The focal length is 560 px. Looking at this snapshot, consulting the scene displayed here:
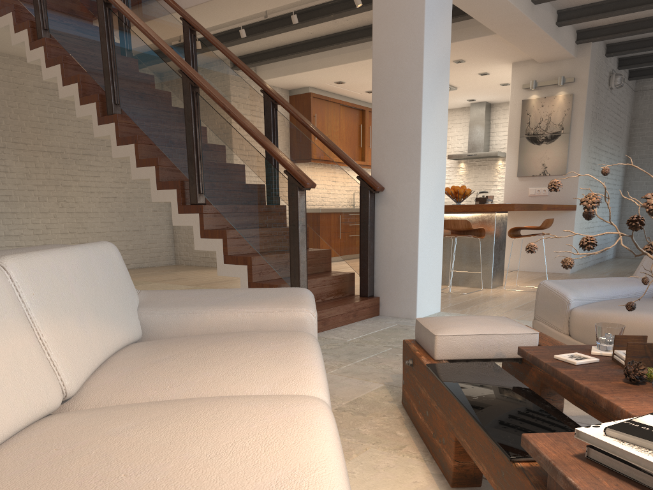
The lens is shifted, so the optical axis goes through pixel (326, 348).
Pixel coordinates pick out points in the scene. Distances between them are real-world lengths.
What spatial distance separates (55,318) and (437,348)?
1.30 metres

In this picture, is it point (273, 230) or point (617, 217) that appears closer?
point (273, 230)

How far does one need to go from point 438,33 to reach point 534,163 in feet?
13.2

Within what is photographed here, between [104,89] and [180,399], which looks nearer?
[180,399]

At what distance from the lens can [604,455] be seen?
3.39 feet

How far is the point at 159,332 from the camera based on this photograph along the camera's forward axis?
2171 millimetres

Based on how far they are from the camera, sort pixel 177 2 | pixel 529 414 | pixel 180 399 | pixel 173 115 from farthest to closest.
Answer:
pixel 177 2
pixel 173 115
pixel 529 414
pixel 180 399

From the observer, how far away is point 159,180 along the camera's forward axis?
14.9ft

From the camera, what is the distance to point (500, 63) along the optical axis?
300 inches

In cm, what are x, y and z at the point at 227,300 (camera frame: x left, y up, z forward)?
(41, 20, 230)

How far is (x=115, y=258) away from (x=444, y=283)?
16.4 feet

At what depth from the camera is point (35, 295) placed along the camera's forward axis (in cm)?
142

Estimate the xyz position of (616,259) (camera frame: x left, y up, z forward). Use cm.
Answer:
(-512, 157, 980)

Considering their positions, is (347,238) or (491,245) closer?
(347,238)

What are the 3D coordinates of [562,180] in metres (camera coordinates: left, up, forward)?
(-3.18, 2.26, 7.51)

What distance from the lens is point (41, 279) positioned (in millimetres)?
1477

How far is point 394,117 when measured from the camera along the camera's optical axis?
428cm

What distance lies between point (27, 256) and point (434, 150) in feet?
11.8

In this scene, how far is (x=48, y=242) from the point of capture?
785 centimetres

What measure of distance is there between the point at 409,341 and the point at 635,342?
0.92 meters

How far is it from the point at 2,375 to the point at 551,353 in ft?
5.20

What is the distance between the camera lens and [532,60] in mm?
7436

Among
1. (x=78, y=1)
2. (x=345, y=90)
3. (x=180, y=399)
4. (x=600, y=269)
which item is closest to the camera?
(x=180, y=399)
